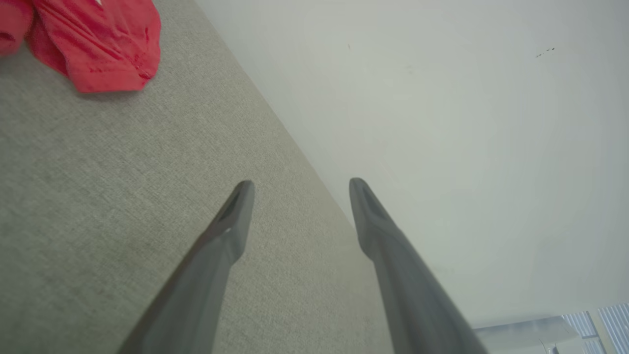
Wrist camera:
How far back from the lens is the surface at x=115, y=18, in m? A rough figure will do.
0.17 meters
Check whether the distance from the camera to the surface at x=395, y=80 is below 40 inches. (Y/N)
Y
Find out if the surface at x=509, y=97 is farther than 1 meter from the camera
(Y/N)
N
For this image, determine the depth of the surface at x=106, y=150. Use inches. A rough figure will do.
6 inches
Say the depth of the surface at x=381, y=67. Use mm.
535 millimeters
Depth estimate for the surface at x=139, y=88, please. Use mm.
182 millimeters
